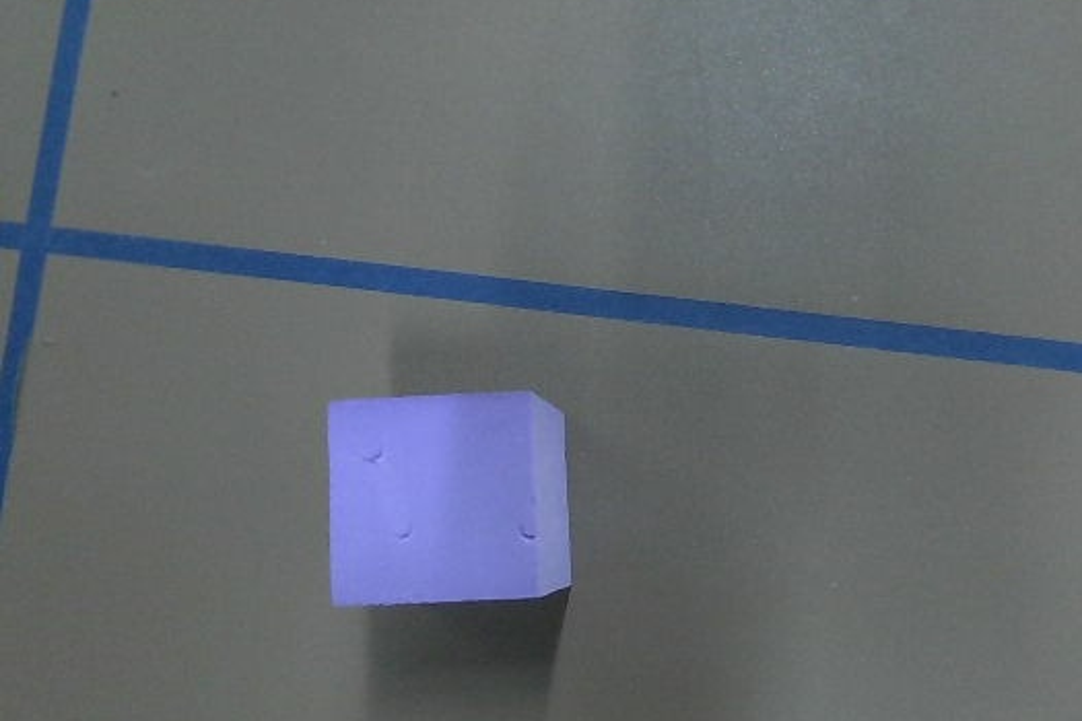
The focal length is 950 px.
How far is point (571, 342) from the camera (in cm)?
33.7
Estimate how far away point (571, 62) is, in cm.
34.4
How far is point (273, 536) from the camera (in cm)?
33.9
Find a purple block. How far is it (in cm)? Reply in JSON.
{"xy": [446, 483], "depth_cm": 27.5}
